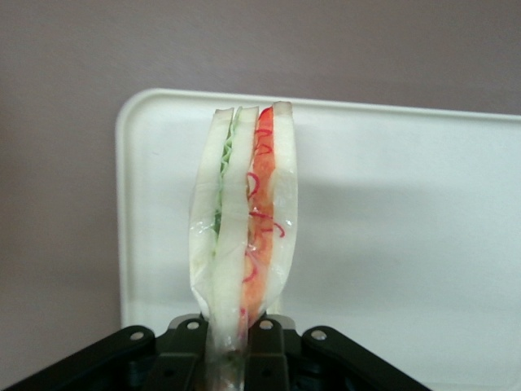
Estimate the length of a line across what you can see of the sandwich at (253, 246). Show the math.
True span ~ 4.6 cm
Edges: (189, 246), (295, 246)
Span in the image = 295 - 189 = 106 px
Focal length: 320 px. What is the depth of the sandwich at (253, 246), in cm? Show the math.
Distance = focal length * true span / span in the image = 320 * 4.6 / 106 = 13.9 cm
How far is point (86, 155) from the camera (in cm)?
25.1
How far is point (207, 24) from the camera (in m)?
0.232
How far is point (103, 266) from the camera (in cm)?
27.1
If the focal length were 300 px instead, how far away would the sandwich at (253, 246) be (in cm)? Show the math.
Distance = focal length * true span / span in the image = 300 * 4.6 / 106 = 13.0 cm
